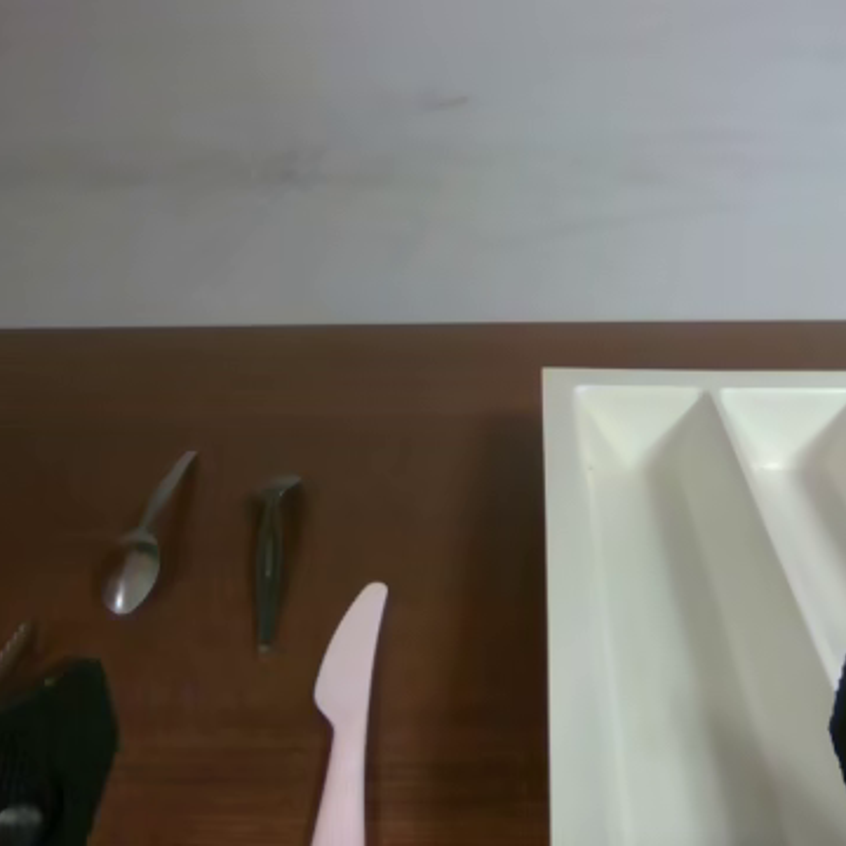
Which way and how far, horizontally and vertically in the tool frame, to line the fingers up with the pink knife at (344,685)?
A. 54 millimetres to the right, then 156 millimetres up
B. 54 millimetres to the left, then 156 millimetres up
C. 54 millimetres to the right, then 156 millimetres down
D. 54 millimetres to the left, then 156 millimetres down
D. 54 millimetres to the left, then 156 millimetres down
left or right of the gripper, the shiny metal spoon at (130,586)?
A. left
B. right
A. left
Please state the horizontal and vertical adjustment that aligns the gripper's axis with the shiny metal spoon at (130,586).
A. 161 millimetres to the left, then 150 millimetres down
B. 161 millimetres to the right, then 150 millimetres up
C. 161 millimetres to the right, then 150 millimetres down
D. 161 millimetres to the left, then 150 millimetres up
A. 161 millimetres to the left, then 150 millimetres down
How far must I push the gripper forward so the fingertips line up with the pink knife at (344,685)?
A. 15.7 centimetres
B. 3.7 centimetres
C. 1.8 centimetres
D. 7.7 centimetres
A. 15.7 centimetres
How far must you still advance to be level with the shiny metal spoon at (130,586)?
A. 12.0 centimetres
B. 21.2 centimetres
B. 21.2 centimetres
